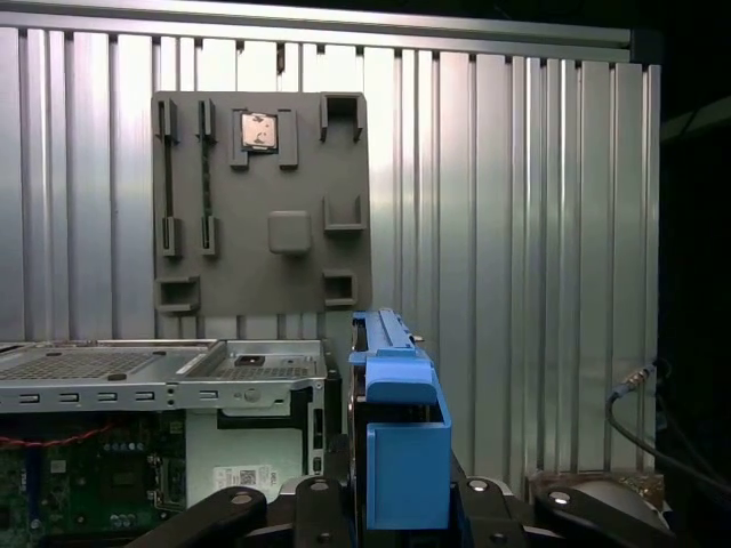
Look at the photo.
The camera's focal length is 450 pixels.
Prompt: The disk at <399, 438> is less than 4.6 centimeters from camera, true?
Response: No

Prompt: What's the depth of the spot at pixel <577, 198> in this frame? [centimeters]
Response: 49.3

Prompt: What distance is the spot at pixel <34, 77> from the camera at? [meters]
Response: 0.423

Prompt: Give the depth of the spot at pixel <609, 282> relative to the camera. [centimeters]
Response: 49.6

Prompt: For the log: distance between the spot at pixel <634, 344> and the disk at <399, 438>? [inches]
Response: 19.4

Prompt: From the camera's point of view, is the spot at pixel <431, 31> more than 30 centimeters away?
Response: Yes

